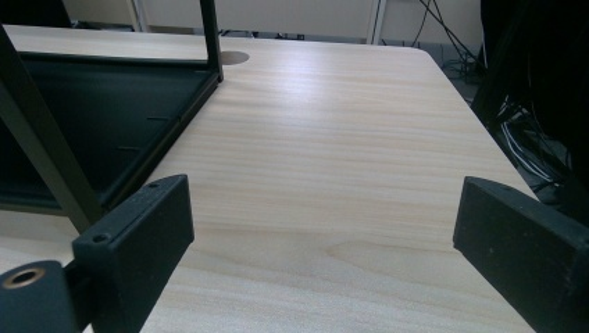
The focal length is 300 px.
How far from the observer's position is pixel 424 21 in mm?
1238

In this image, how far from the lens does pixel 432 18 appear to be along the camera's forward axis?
1232mm

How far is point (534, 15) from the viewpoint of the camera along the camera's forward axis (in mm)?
863
